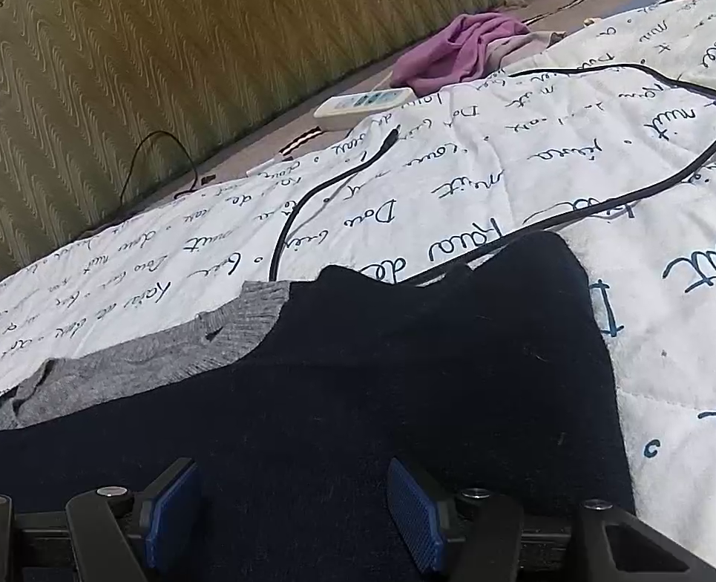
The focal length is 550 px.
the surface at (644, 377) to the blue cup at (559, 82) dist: not in this picture
distance from camera to the surface at (417, 436): 13.5 cm
the purple cloth observed depth: 71.8 cm
measured depth of the surface at (238, 188): 48.6 cm
range to the navy sweater at (385, 393): 15.0 cm
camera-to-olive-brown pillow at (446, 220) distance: can't see any olive-brown pillow
